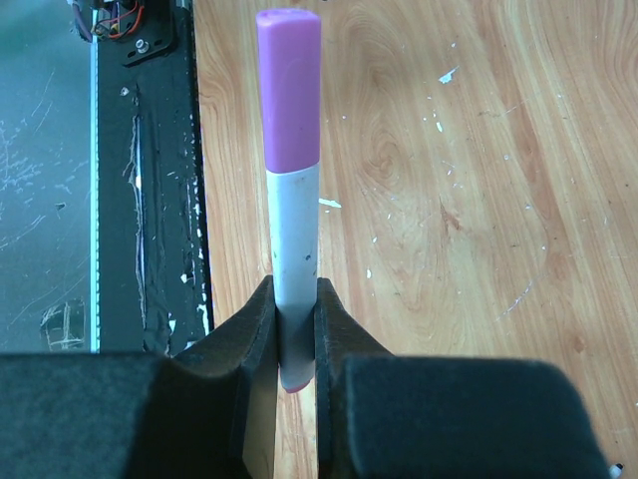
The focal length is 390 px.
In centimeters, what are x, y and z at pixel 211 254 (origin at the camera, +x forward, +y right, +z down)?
(34.1, -9.2, 1.6)

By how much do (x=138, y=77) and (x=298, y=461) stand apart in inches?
15.82

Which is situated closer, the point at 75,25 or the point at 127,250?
the point at 127,250

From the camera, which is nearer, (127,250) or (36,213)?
(127,250)

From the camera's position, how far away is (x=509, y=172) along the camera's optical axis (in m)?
0.28

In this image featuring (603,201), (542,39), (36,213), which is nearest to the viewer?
(603,201)

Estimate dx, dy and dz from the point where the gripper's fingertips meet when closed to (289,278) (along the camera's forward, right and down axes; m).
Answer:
(-0.046, -0.001, -0.008)

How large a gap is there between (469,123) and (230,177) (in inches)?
8.05

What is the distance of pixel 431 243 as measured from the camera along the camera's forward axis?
0.28 m

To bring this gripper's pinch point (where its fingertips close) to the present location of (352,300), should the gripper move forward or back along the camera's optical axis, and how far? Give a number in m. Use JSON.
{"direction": "forward", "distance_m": 0.144}

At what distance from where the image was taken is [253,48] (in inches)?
14.72

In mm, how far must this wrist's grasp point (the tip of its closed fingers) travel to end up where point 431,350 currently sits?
159

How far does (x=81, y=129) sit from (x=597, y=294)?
1.642 feet

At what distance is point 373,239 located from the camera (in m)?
0.30

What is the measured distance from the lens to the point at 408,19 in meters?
0.33

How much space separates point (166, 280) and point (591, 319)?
0.33 meters

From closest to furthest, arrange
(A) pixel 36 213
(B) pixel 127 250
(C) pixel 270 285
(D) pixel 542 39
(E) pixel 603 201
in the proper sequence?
(C) pixel 270 285, (E) pixel 603 201, (D) pixel 542 39, (B) pixel 127 250, (A) pixel 36 213

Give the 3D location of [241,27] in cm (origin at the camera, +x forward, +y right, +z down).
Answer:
(38.4, -7.4, -20.9)

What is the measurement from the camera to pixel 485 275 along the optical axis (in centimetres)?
26.7

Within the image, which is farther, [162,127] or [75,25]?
[75,25]

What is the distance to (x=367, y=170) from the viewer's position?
310 mm

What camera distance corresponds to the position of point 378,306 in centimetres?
28.6

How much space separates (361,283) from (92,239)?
0.28 metres

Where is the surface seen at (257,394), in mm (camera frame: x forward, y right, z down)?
(78, -12, 32)

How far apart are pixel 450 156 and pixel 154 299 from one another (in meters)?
0.28

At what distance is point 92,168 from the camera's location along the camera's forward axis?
0.41m

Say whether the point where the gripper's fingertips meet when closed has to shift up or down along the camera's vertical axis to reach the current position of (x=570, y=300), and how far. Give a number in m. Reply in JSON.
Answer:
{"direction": "down", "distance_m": 0.022}
